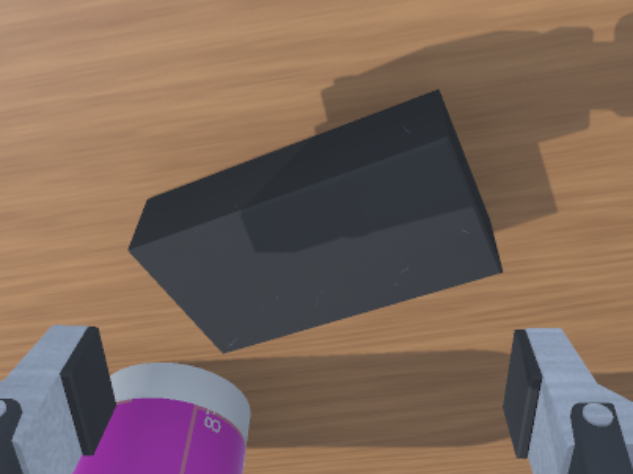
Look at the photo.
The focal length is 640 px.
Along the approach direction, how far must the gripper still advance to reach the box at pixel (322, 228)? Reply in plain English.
I'd say 3.8 centimeters.
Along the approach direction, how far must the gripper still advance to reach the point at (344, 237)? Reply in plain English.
I'd say 3.9 centimeters.
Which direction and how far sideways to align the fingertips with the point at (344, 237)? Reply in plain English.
Probably 0.7 centimeters right.
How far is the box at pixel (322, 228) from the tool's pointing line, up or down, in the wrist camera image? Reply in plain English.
You need 1.2 centimeters up.
